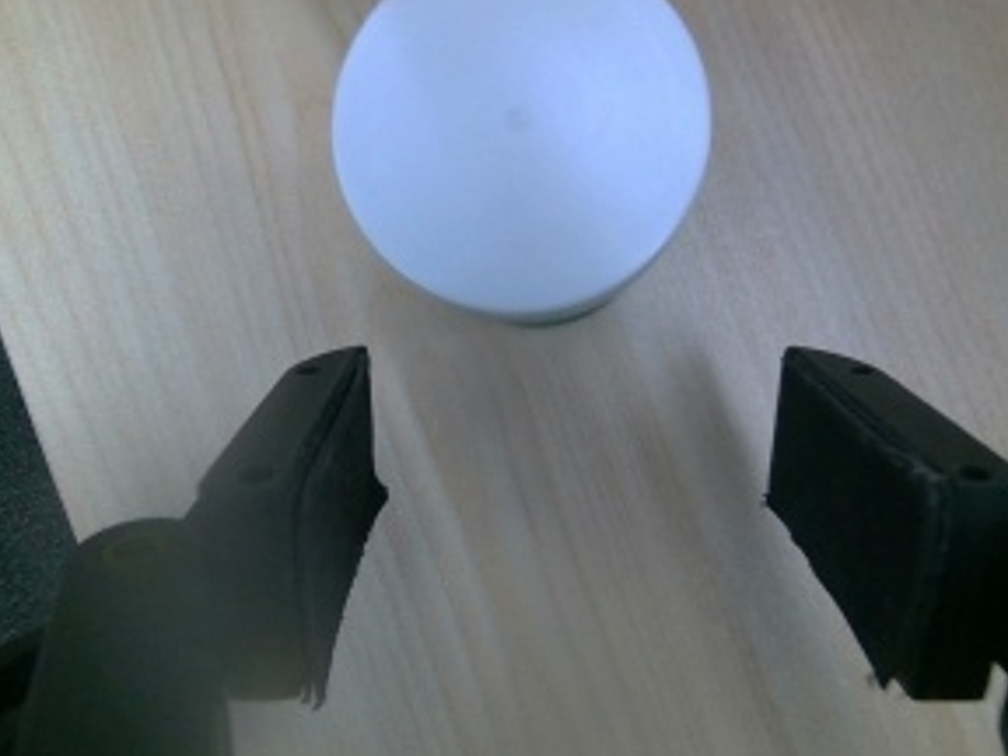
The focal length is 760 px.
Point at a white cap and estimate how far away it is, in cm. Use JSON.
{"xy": [519, 110], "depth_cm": 8.2}
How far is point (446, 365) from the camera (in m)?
0.136
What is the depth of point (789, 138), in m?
0.130
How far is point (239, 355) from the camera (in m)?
0.139
